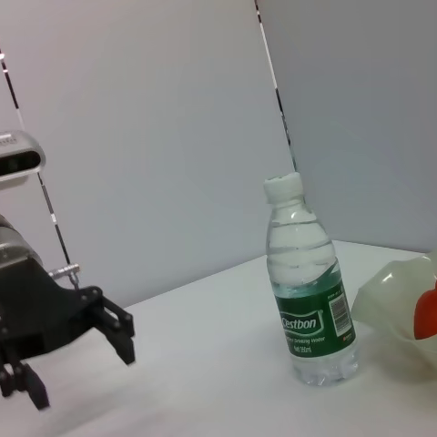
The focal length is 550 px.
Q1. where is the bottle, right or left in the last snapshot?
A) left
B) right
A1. B

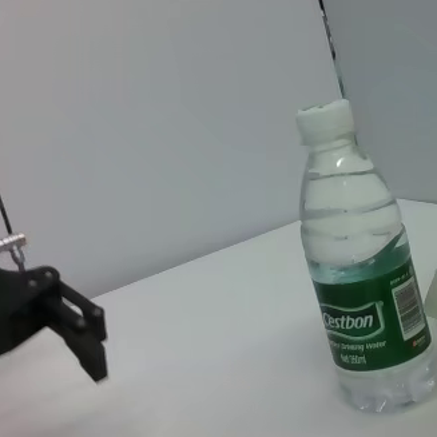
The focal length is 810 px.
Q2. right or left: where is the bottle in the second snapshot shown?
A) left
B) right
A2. B

